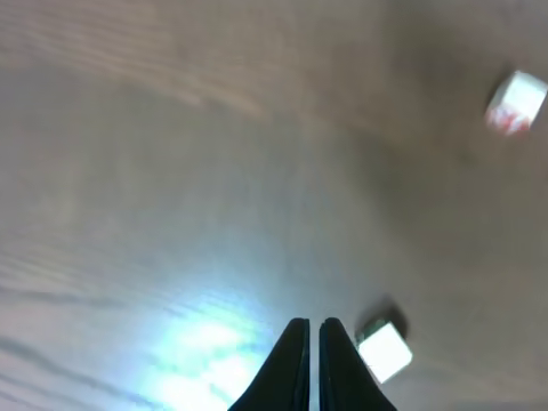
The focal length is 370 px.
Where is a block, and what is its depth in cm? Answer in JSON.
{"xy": [518, 98], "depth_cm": 29.1}
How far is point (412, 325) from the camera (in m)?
0.30
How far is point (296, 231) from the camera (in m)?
0.31
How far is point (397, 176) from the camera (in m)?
0.32
